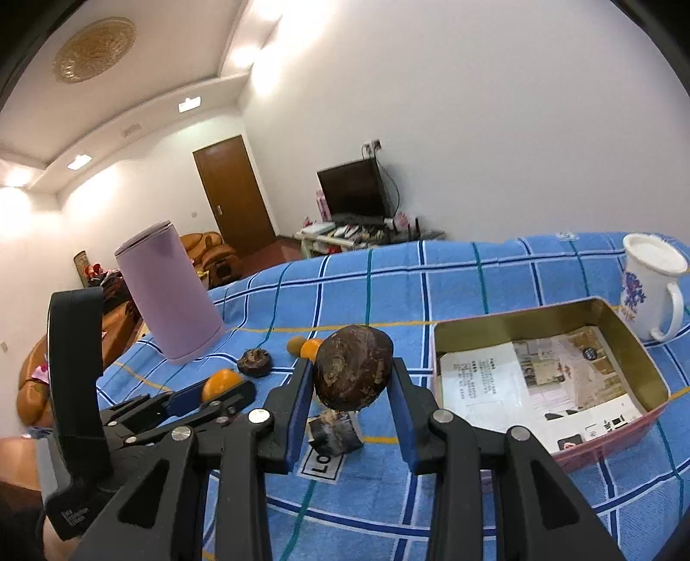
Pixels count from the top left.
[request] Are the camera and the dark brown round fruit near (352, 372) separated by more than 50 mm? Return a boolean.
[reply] true
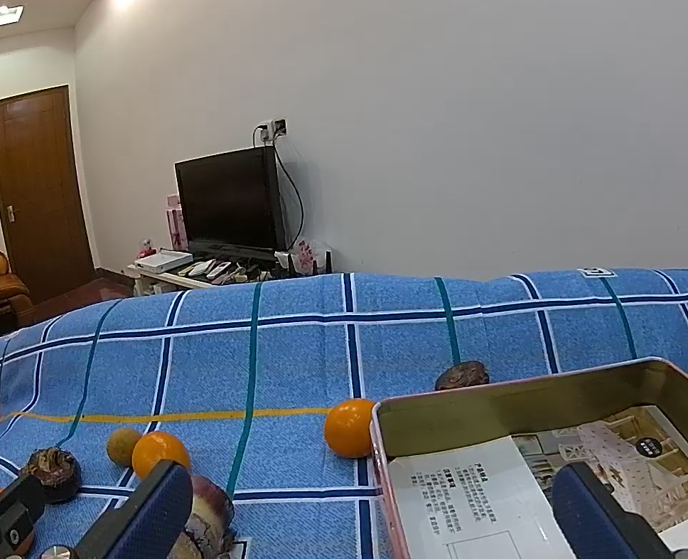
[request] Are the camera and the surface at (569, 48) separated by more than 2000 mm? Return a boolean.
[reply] false
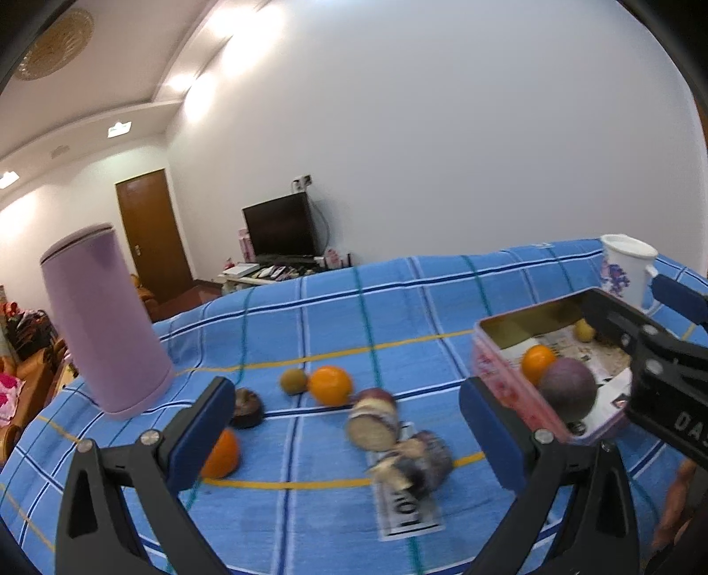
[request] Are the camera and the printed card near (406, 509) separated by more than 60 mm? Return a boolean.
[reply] true
